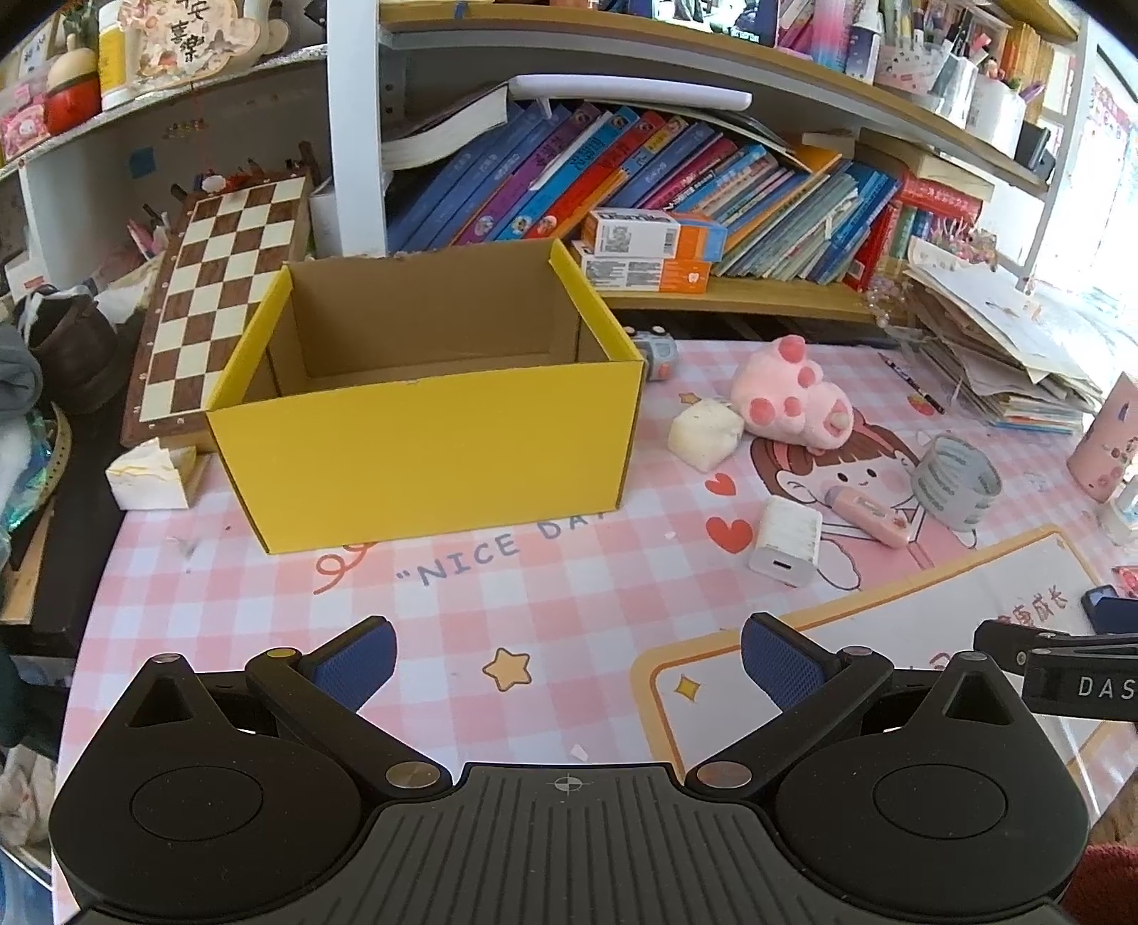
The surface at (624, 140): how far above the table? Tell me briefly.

The surface at (624, 140) is 0.196 m above the table.

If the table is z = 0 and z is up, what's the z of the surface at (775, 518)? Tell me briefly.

The surface at (775, 518) is 0.026 m above the table.

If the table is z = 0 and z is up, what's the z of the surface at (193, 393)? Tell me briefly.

Measured up from the table, the surface at (193, 393) is at 0.057 m.

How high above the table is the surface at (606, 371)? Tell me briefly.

Relative to the table, the height of the surface at (606, 371) is 0.114 m.

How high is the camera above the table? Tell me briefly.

The camera is 0.264 m above the table.

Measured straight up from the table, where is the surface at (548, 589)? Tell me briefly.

Relative to the table, the height of the surface at (548, 589) is 0.000 m.

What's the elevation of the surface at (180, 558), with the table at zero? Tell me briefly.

Relative to the table, the height of the surface at (180, 558) is 0.000 m.

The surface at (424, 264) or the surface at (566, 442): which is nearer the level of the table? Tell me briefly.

Of the surface at (424, 264) and the surface at (566, 442), the surface at (566, 442) is lower.

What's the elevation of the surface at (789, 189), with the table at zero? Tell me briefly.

Relative to the table, the height of the surface at (789, 189) is 0.169 m.

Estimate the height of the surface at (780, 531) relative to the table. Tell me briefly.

The surface at (780, 531) is 0.027 m above the table.

